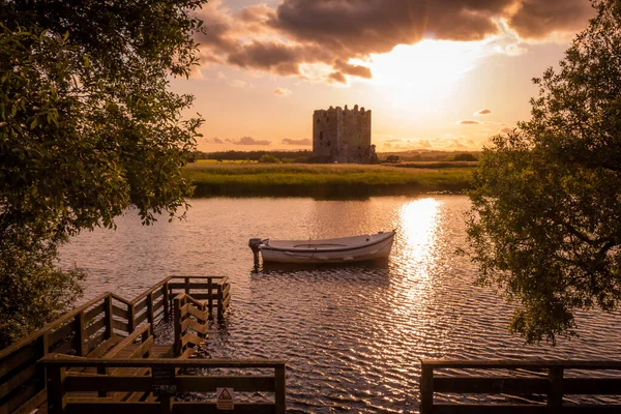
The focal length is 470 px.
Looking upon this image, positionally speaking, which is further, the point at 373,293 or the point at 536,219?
the point at 373,293

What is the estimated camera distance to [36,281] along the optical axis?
15.2 meters

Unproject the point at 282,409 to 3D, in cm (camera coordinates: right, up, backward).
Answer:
(-60, -428, -984)

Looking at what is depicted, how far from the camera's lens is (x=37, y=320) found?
15.3m

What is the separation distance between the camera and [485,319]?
23.2 m

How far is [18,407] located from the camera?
31.8 ft

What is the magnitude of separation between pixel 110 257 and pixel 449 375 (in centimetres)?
2999

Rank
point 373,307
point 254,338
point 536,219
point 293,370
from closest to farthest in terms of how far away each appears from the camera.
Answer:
point 536,219 < point 293,370 < point 254,338 < point 373,307

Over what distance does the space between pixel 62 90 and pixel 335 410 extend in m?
11.6

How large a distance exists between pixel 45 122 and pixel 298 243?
1106 inches

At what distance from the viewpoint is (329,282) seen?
31406 mm

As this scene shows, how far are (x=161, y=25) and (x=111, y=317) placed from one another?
9.05 meters

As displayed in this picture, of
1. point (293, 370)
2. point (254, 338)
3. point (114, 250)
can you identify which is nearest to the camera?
point (293, 370)

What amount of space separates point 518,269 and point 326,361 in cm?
795

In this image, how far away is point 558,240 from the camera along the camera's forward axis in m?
13.5

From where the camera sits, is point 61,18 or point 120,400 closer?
point 120,400

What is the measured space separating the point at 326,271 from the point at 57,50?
27.1 meters

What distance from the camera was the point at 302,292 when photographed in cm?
2872

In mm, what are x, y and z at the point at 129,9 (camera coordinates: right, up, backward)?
(-5504, 6008, -14180)

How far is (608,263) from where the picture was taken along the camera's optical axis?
13.5 metres

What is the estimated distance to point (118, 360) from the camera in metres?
9.88

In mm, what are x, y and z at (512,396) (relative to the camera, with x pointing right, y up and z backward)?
(6760, -6345, -15547)

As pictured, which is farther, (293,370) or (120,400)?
(293,370)
